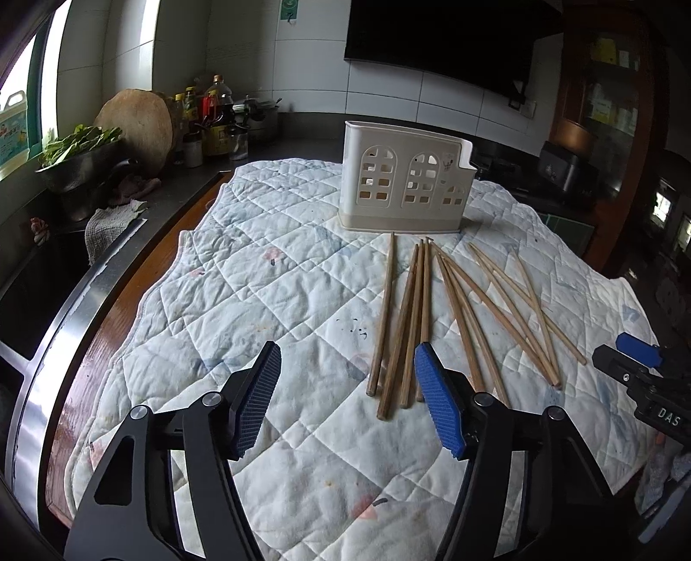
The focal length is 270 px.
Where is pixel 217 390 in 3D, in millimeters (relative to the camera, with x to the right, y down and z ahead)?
(-97, 83, 168)

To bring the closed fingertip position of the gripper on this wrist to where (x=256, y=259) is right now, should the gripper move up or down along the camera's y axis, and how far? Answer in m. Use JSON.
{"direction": "up", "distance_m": 0.058}

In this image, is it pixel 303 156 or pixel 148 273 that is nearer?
pixel 148 273

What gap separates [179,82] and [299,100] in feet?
1.741

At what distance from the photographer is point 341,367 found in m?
0.196

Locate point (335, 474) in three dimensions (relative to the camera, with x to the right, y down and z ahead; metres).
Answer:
(-0.008, 0.120, 0.131)

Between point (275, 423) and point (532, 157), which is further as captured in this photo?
point (532, 157)

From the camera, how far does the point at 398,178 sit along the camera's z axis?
31.8cm

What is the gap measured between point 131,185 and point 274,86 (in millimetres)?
762

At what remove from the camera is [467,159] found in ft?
1.157

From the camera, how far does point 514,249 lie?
377mm

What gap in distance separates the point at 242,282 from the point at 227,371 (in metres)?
0.108

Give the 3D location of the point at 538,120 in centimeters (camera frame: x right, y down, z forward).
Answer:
(104.4, -87.4, 98.8)

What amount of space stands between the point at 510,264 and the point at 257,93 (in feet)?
3.796

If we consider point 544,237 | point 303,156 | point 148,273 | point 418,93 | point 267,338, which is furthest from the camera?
point 418,93

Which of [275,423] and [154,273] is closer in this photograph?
[275,423]

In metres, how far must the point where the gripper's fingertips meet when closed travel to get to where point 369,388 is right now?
0.068

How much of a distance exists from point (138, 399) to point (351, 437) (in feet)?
0.543

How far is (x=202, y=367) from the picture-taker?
0.591 ft

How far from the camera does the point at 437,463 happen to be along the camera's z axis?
0.454ft

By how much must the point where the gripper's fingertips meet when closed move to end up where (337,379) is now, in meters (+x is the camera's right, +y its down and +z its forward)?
(-0.008, 0.039, 0.057)

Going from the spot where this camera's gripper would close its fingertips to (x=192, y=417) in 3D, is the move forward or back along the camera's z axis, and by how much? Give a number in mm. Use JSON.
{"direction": "back", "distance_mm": 69}

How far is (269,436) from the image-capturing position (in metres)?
0.148

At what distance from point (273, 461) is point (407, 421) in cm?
9.4

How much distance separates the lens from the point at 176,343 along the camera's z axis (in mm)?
193

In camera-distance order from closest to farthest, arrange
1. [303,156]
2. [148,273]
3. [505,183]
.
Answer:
[148,273] → [303,156] → [505,183]

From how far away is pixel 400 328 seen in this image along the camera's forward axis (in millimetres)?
224
